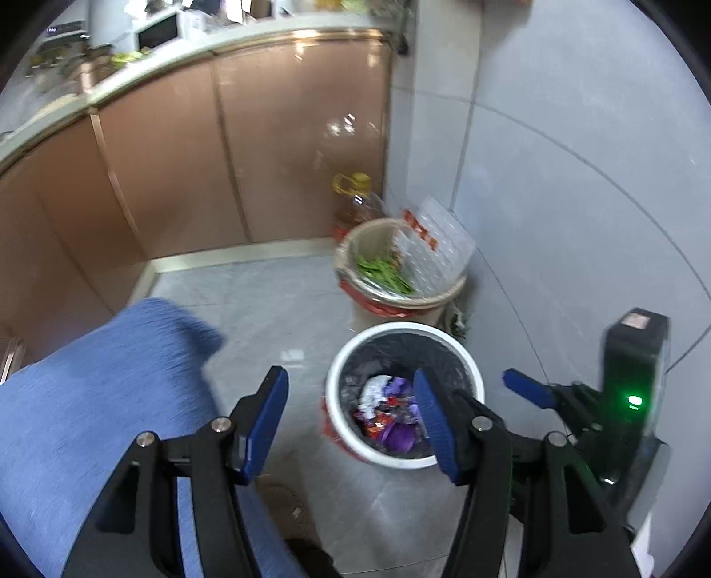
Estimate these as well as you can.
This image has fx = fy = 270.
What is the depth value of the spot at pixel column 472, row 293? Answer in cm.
61 centimetres.
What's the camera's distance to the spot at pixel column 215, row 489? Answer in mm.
47 millimetres.
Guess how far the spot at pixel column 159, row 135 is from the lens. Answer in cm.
53 centimetres.
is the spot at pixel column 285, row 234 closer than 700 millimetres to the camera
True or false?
False.
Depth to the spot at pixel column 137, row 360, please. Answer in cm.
19 centimetres.
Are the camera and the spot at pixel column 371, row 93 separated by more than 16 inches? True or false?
True.
